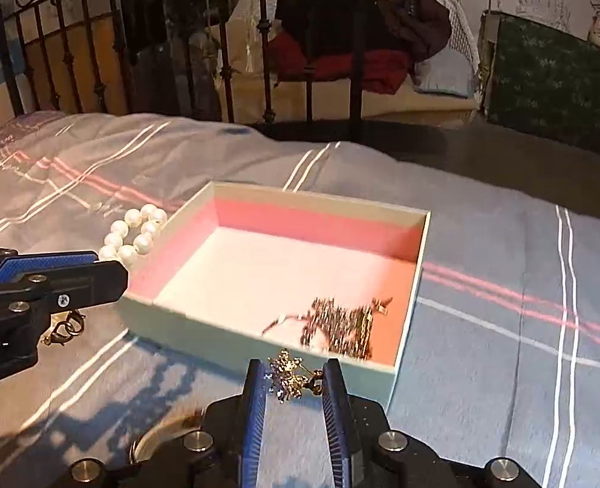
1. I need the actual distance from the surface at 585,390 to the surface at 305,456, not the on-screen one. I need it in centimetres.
21
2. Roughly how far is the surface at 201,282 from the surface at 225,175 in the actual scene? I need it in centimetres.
20
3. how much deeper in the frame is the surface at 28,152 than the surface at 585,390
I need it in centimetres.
40
